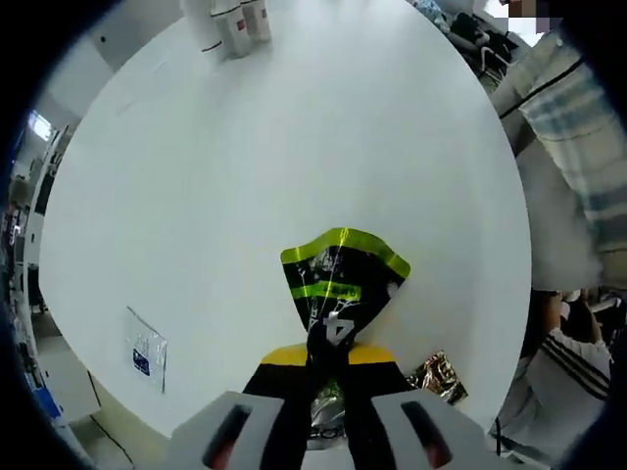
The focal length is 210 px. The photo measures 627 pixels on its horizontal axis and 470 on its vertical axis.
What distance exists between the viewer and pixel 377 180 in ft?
0.456

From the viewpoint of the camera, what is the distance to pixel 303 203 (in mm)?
136

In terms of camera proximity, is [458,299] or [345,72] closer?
[458,299]

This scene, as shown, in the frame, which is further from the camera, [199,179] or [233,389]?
[199,179]

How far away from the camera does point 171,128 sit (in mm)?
151

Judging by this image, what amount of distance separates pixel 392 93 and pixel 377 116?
4.4cm

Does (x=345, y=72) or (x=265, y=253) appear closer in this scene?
(x=265, y=253)

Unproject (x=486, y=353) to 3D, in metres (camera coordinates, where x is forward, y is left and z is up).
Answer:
(0.119, -0.141, -0.092)

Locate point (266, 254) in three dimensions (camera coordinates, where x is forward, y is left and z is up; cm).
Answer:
(13.1, 3.6, -0.4)

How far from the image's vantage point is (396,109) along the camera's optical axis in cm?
15.1

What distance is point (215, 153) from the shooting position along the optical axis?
0.471 ft

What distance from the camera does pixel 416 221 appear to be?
13.5 cm

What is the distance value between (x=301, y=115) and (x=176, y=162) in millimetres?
121

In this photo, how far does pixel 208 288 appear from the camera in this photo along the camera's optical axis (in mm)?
128

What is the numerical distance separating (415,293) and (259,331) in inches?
4.23

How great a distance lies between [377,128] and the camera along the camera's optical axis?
14.6 cm

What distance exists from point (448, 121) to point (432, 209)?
108 mm
